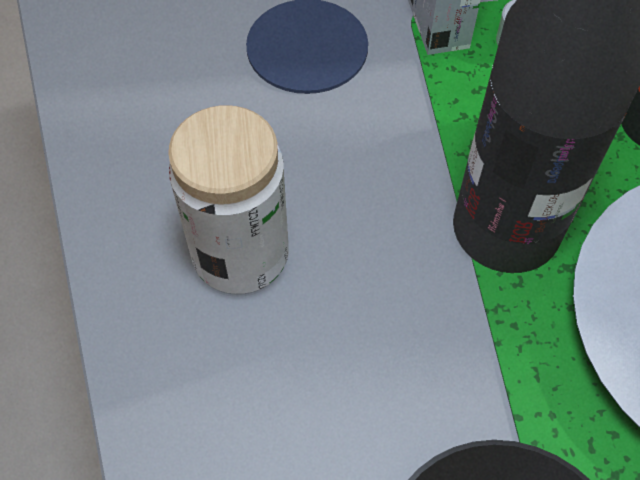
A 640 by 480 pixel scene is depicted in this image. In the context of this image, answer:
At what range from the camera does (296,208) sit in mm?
596

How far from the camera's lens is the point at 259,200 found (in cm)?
47.3

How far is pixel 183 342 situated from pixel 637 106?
0.361 meters

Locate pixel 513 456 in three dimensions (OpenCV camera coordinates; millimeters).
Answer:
(112, 125, 485)

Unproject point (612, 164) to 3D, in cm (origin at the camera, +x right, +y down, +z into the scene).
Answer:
(21.4, -5.5, 61.2)

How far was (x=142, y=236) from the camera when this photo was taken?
1.918 feet

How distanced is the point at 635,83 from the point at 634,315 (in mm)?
190

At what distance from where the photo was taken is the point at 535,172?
1.531ft

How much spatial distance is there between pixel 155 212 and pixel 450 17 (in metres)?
0.264

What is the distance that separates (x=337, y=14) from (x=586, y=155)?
0.984 feet

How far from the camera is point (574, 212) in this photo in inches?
20.53

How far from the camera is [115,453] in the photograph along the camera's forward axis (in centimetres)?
50.8

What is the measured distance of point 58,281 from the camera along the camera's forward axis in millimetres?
1421

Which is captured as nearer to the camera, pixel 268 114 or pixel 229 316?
pixel 229 316

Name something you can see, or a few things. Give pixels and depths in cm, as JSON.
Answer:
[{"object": "jar", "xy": [230, 197], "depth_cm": 46.0}]

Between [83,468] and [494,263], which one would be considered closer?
[494,263]

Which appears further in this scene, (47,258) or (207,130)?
(47,258)

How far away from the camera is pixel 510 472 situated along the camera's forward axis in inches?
19.13
